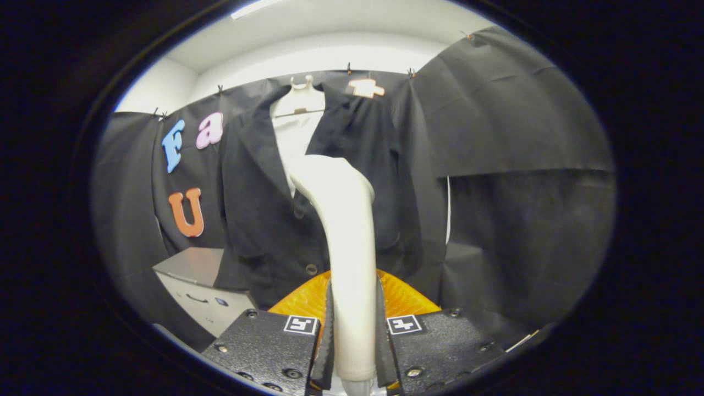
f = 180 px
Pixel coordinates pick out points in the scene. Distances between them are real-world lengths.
Between pixel (286, 192) and pixel (494, 155), the distance is sixty-two centimetres.
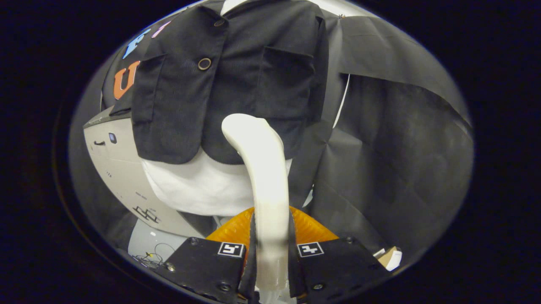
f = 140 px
Between pixel (251, 111) and pixel (339, 117), the distance is seventy-two centimetres.
